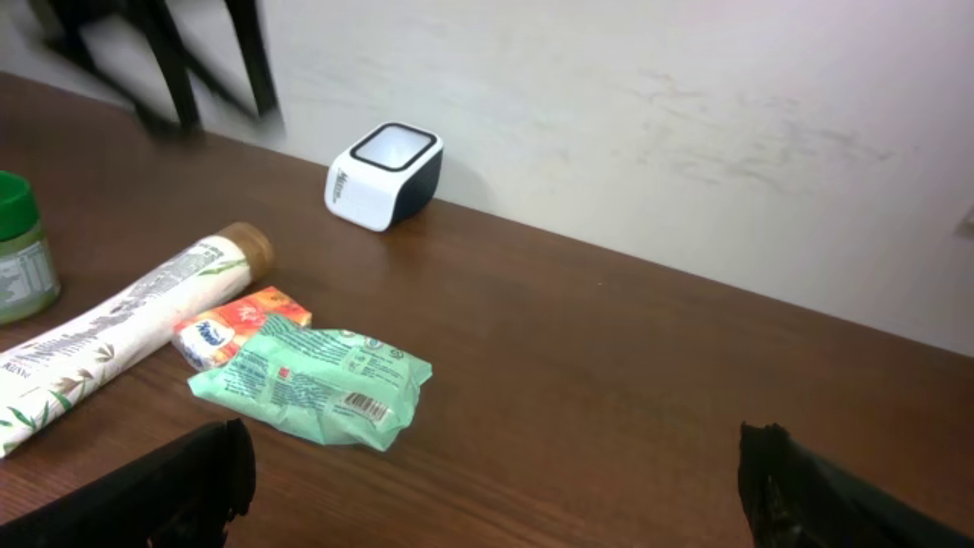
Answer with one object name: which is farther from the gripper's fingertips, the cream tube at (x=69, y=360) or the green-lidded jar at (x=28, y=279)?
green-lidded jar

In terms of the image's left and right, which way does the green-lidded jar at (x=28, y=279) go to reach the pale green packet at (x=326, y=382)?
right

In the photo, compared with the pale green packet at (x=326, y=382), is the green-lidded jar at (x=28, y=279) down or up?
up

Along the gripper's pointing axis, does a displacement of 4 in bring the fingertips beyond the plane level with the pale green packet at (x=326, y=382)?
No.

